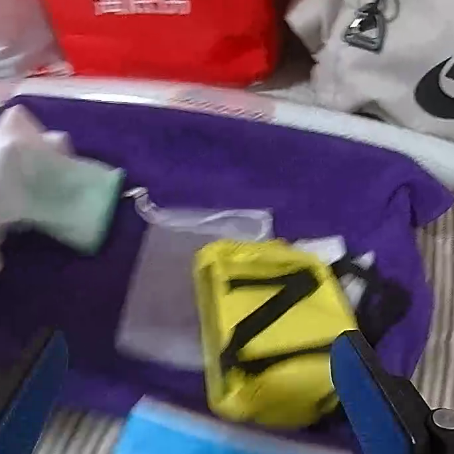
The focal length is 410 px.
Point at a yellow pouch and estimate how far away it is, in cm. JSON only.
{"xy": [274, 308], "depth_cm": 20.1}
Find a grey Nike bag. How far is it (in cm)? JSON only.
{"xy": [425, 33], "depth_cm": 24.1}
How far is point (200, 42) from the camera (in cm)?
34.2
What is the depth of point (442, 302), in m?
0.228
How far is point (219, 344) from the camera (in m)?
0.194
